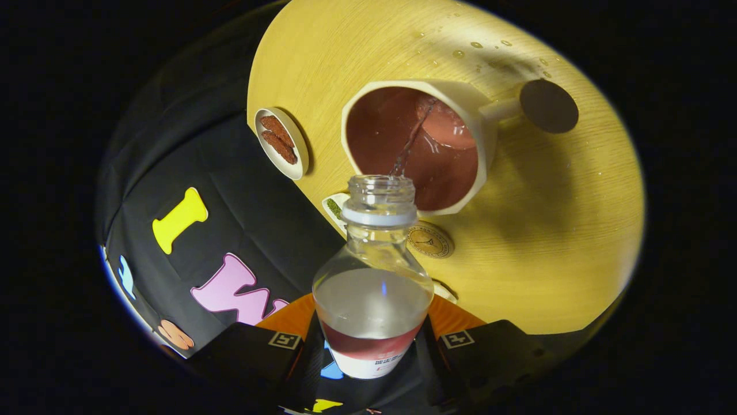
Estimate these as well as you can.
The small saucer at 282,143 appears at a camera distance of 35 centimetres.
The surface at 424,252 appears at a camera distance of 35 centimetres.
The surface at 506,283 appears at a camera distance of 26 centimetres.
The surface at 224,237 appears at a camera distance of 50 centimetres.
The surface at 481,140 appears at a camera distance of 7 centimetres.
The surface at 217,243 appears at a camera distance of 48 centimetres.
